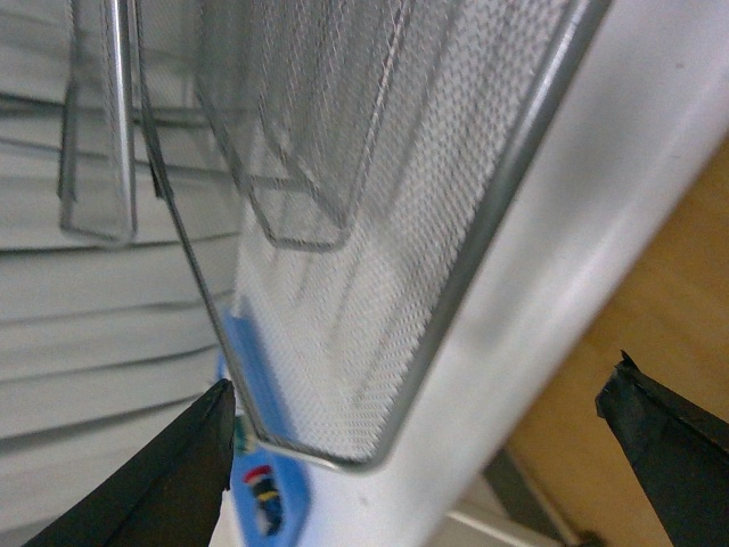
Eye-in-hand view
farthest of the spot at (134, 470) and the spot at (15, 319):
the spot at (15, 319)
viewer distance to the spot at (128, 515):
0.06 m
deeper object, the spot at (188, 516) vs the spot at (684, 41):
the spot at (684, 41)
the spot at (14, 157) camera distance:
0.46 m
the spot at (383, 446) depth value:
0.16 m
